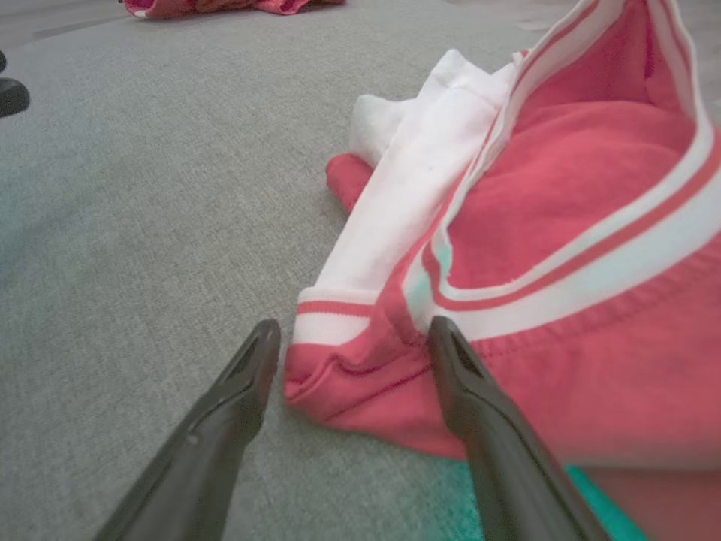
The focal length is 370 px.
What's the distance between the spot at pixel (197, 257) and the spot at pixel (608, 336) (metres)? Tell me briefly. Approximately 0.134 metres.
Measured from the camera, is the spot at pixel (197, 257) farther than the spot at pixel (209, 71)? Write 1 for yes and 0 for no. 0
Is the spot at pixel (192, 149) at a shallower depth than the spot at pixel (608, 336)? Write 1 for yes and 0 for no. 0
